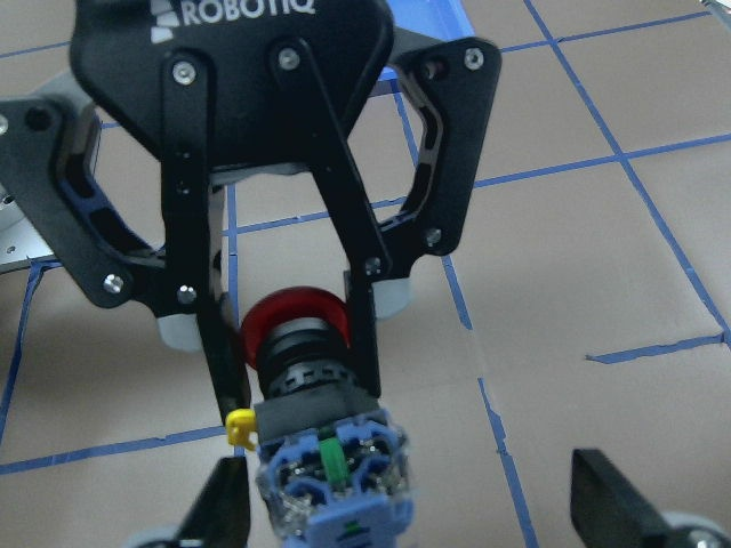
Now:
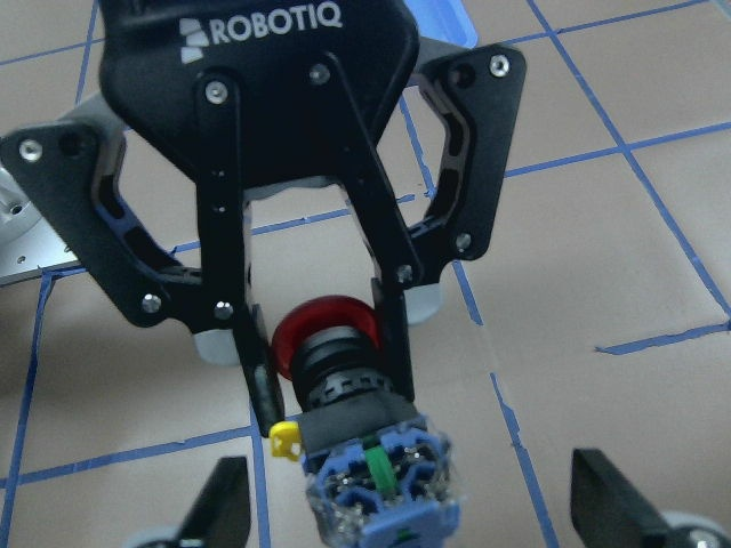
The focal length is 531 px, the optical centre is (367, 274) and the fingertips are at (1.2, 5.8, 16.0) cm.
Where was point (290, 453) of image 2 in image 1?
[248, 442]
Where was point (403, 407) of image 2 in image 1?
[364, 399]
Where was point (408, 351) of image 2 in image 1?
[375, 345]
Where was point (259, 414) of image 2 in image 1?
[221, 403]
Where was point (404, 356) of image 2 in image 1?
[372, 350]
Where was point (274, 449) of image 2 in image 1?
[231, 437]
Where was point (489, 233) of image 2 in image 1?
[460, 228]
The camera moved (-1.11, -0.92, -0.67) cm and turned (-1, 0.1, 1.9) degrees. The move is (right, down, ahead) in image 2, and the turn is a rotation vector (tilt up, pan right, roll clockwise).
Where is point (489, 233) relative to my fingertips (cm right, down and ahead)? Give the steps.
Same point in image 1: (460, 228)
Lens distortion: small
With the camera's turn undone = (460, 228) rotated by (1, -0.1, -1.9) degrees = (457, 216)
Shift in x = 457 - 489 = -32 px
Pixels from centre = 457 - 367 = 90 px
Depth = (focal length · move right - pixels from centre · move ahead) / shift = (531 · (-1.11) - 90 · (-0.67)) / (-32) = (-589.41 - (-60.3)) / (-32) = -529.11 / (-32) = 16.5 cm
Right of the camera = (x - centre x) · depth / focal length = (489 - 367) · 16.5 / 531 = 3.8 cm
Down from the camera = (y - centre y) · depth / focal length = (233 - 274) · 16.5 / 531 = -1.3 cm
From the fingertips = (right, down, depth) - fingertips = (3.8, -1.3, 16.5) - (1.2, 5.8, 16.0) = (2.6, -7.1, 0.5) cm
Between the fingers? no
